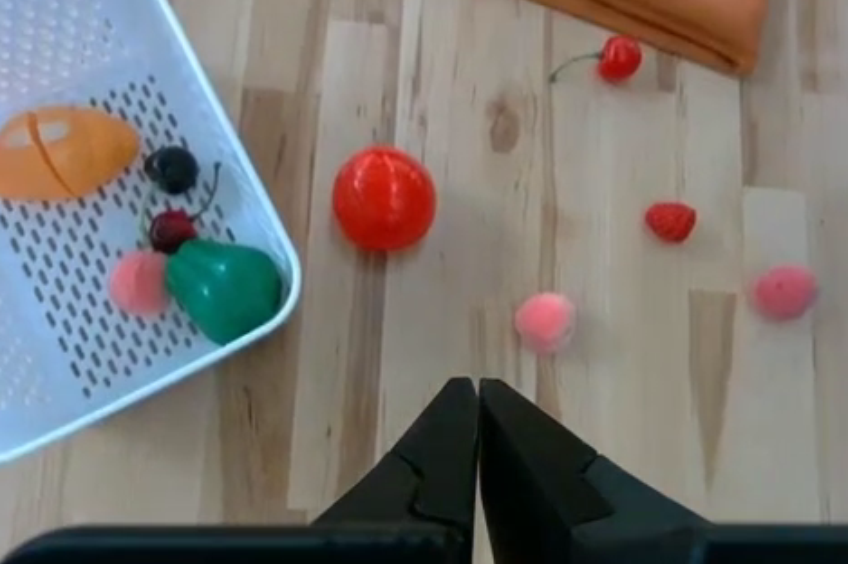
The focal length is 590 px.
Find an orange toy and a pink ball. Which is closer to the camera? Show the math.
Orange toy: at (60, 149), depth ≈ 28.2 cm
Pink ball: at (787, 284), depth ≈ 34.1 cm
Depths: 28.2 < 34.1
Closer: orange toy
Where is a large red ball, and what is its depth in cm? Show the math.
Pixel: (382, 190)
Edge pixels: (384, 147), (384, 250)
Apparent span = 250 − 147 = 103 px
Actual span ≈ 5.2 cm
Depth = focal length × actual span / apparent span = 590 × 5.2 / 103 = 29.8 cm
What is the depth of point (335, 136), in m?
0.34
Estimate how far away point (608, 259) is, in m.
0.35
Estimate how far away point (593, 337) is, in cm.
34.1
